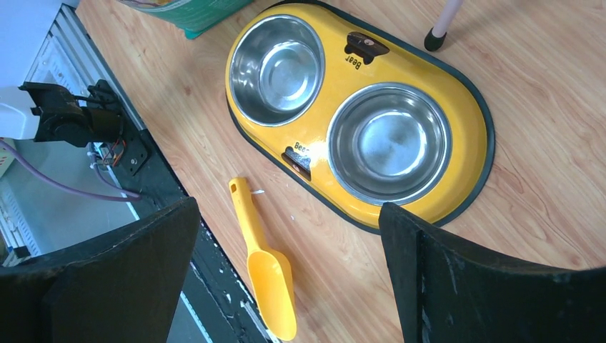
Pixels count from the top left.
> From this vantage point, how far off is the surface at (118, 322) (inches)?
Roughly 3.3 in.
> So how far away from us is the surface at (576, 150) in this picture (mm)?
Somewhere near 299 mm.
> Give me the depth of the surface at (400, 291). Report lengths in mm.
118 mm, roughly.
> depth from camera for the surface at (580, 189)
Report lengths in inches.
Looks like 11.8 in.
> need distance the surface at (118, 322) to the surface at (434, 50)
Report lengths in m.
About 0.371 m apart.
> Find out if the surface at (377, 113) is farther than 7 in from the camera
yes
